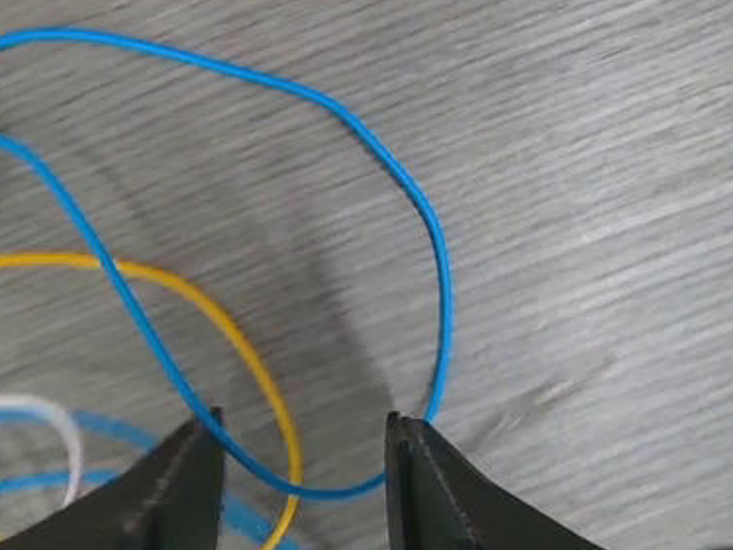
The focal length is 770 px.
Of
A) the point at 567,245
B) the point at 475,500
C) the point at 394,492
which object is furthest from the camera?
the point at 567,245

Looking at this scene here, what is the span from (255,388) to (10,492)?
0.058 meters

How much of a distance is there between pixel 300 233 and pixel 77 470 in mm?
69

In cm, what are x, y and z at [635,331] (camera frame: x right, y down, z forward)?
(5.6, 1.2, 16.2)

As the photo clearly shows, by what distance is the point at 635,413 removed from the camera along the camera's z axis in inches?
6.46

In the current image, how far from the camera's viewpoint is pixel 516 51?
155 mm

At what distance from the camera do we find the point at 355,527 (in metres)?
0.163

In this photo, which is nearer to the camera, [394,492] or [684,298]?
[394,492]

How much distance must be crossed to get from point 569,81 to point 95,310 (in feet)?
0.344

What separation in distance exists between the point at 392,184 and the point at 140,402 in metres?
0.069

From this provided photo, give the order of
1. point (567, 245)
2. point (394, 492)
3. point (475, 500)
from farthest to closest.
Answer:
1. point (567, 245)
2. point (394, 492)
3. point (475, 500)

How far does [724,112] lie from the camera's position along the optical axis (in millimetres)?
159

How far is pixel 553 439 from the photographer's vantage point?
6.43 inches

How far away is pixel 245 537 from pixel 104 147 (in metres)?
0.086

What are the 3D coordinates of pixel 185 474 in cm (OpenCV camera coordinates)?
(-2.6, 2.9, 10.6)

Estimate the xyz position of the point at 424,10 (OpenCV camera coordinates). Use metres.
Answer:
(0.011, -0.050, 0.153)

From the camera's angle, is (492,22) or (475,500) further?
(492,22)

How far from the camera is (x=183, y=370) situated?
157 millimetres

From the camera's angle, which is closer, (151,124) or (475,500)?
(475,500)

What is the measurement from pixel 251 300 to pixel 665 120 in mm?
90

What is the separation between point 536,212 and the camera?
0.158 metres

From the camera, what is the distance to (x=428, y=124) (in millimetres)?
155

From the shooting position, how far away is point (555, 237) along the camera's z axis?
15.9 centimetres
